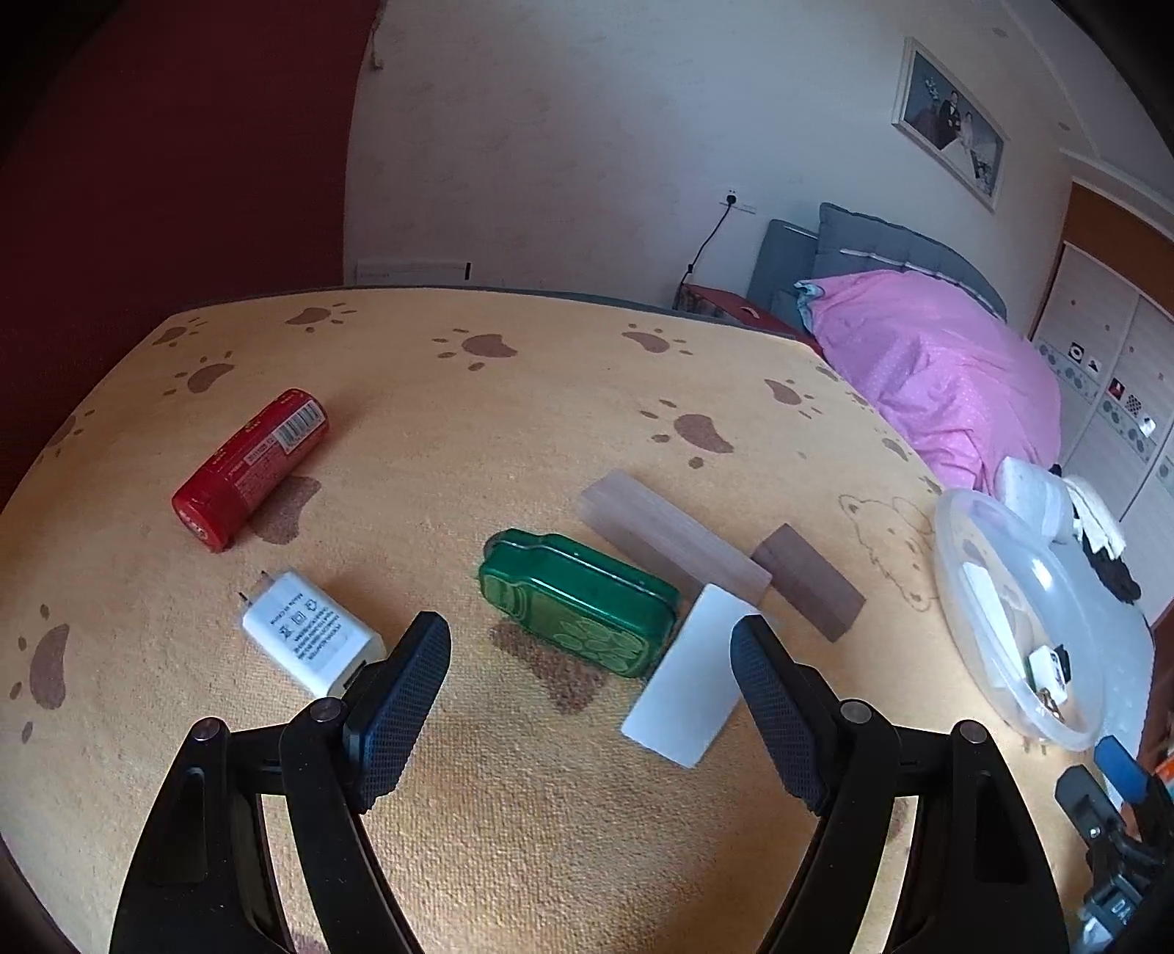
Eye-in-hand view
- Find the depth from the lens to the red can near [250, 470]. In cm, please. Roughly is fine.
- About 16 cm.
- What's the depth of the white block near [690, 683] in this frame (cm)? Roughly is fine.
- About 14 cm.
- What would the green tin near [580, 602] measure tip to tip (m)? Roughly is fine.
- About 0.07 m.
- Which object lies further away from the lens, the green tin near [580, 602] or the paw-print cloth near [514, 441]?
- The paw-print cloth.
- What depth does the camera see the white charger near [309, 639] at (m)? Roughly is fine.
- About 0.12 m.
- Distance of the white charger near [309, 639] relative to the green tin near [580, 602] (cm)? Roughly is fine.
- About 9 cm.
